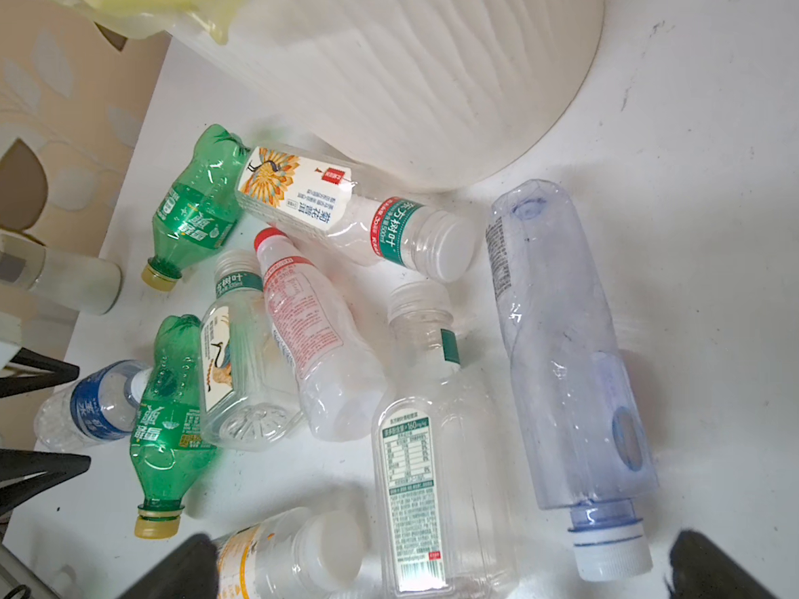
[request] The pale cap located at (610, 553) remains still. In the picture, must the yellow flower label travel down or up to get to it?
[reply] Down
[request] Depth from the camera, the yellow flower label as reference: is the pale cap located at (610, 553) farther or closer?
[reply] Closer
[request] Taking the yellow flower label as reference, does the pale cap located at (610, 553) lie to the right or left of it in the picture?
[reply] Right
